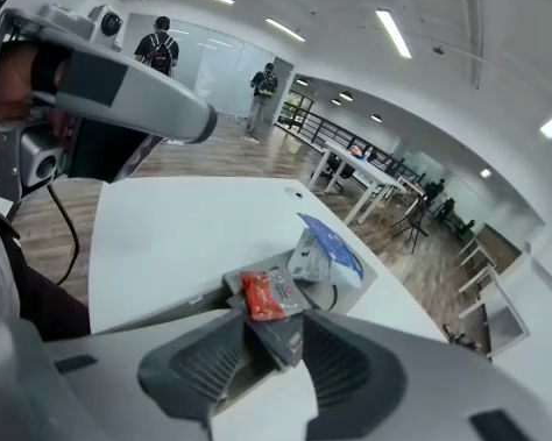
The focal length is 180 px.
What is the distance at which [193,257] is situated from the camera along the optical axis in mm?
254

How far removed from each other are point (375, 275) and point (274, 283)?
193mm

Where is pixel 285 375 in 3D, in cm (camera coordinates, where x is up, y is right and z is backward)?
(-18.9, 1.3, -17.3)

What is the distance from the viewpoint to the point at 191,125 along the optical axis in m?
0.070

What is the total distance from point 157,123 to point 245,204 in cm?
34.7

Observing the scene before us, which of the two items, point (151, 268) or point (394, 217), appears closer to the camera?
point (151, 268)

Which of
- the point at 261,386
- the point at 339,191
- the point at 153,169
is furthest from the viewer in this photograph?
the point at 339,191

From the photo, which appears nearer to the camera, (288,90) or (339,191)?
(339,191)

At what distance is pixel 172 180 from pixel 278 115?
6.096 meters

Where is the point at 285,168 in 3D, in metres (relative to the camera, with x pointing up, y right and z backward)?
(0.906, 0.172, -2.975)

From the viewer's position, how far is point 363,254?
1.428 ft

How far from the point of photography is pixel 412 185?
363.0 cm

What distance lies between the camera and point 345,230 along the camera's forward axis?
1.609ft

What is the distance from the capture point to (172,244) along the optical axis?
254 mm

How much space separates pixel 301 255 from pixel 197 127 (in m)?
0.188

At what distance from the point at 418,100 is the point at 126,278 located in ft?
15.953

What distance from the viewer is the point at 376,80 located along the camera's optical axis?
10.626 ft

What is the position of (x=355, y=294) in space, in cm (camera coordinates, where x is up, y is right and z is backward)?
(-10.3, 11.1, -22.2)

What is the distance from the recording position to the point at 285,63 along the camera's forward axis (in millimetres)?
4485

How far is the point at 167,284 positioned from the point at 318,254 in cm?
20.1

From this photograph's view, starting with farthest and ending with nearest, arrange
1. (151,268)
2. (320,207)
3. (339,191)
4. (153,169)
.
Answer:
1. (339,191)
2. (153,169)
3. (320,207)
4. (151,268)

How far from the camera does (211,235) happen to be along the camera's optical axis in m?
0.302

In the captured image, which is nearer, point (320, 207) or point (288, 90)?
point (320, 207)
